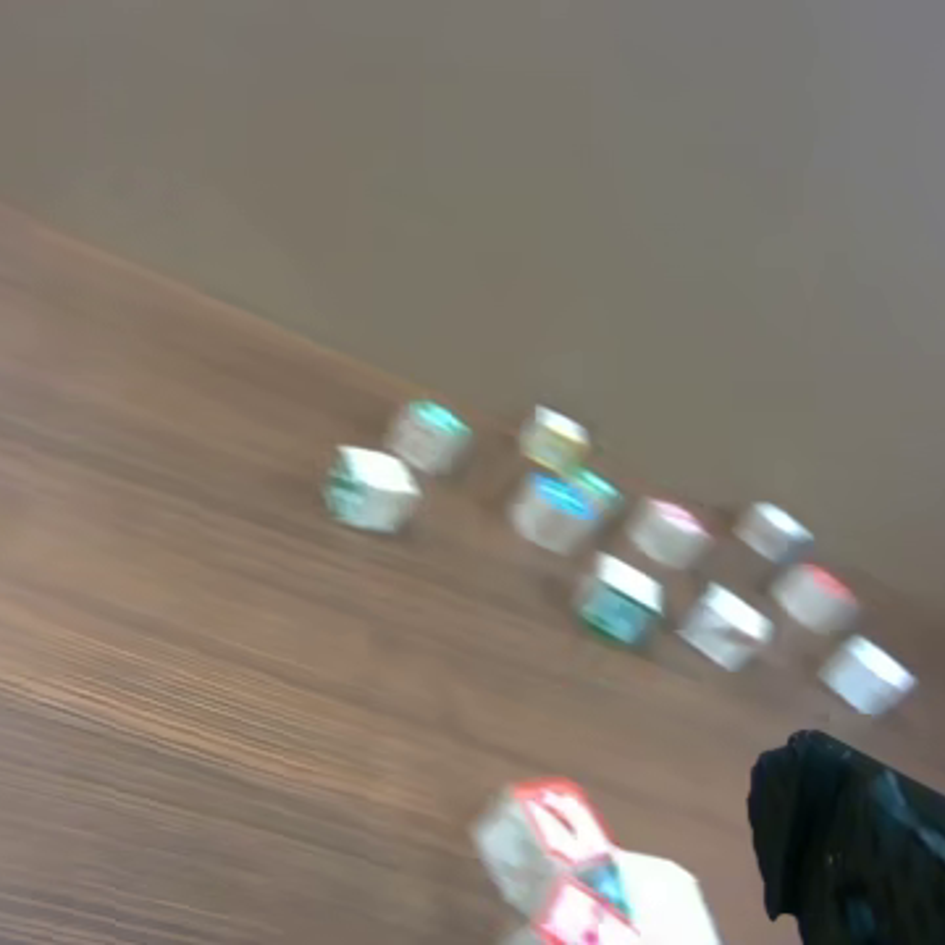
**How far should the jaws open to grab the cube located at x=371, y=489, in cm? Round it. Just the number.**
5

